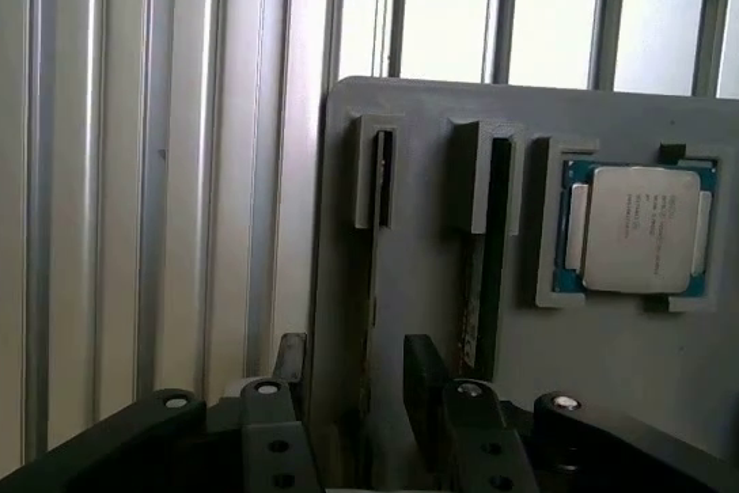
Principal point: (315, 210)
Q: From the gripper camera's point of view, where exactly is the ram? Please answer with x, y, z in centimeters using the axes x right, y down, z forward.
A: 2.1, -0.9, 16.9
Q: Write the position of the processor relative to the camera as x, y, z, in centimeters, using the axes x right, y down, z forward.
A: 10.7, 0.5, 17.7
